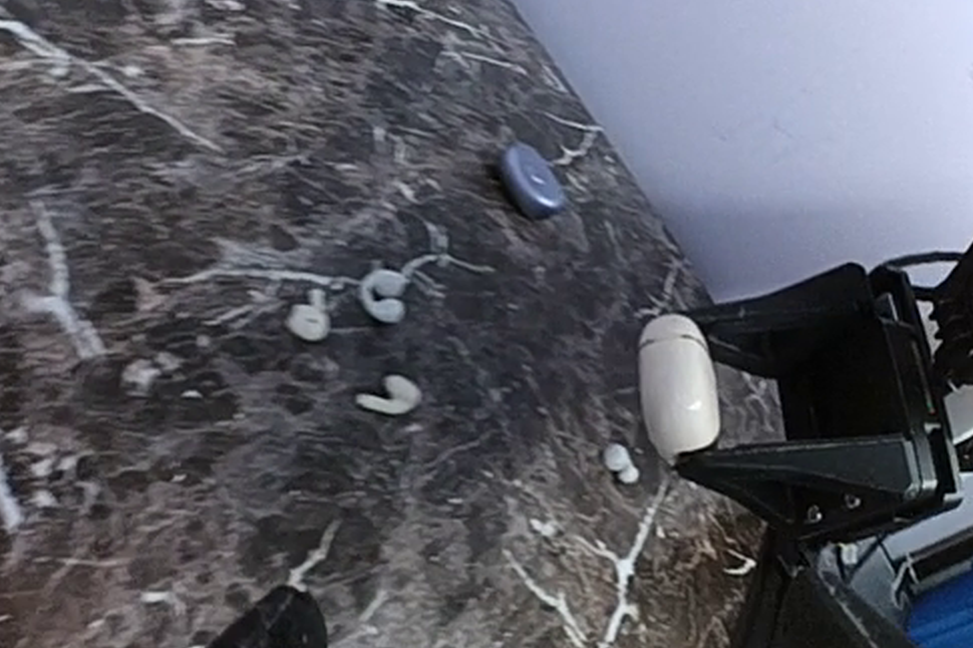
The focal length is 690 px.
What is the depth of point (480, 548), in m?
0.310
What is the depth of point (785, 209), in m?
0.762
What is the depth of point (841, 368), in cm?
25.6
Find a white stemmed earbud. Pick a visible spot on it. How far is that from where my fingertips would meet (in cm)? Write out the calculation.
Where the fingertips would meet: pixel (557, 622), depth ≈ 9.2 cm
White stemmed earbud: pixel (382, 289), depth ≈ 34.7 cm
Forward = object depth - fingertip depth = 34.7 - 9.2 = 25.5 cm
Right of the fingertips ≈ -8.4 cm
Down from the fingertips ≈ -3.8 cm
Total distance = sqrt(forward^2 + right^2 + down^2) = sqrt(25.5^2 + (-8.4)^2 + (-3.8)^2) = 27.1 cm
